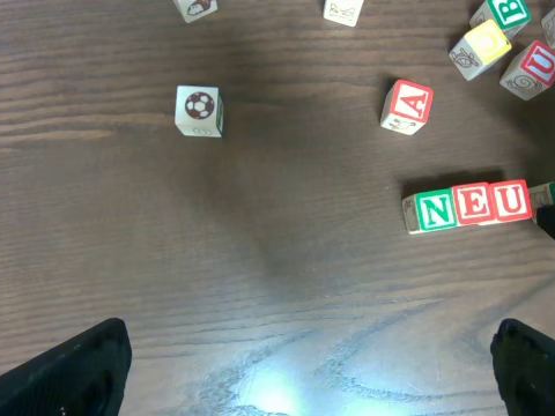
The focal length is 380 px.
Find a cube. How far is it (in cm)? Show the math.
Pixel: (408, 106)
Opposite edges: (400, 132), (414, 82)
Apparent span = √((414 − 400)² + (132 − 82)²) = 52 px
Physical span ≈ 4.0 cm
Distance from the camera = focal length × physical span ÷ apparent span = 380 × 4.0 ÷ 52 = 29.2 cm
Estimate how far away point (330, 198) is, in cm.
30.5
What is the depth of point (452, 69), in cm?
32.6
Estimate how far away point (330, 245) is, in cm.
30.0
